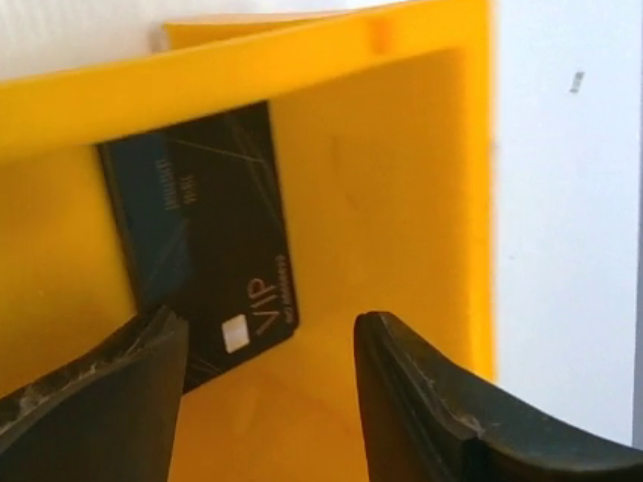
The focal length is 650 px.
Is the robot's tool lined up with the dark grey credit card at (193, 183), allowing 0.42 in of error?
No
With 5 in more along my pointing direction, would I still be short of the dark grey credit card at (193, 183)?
No
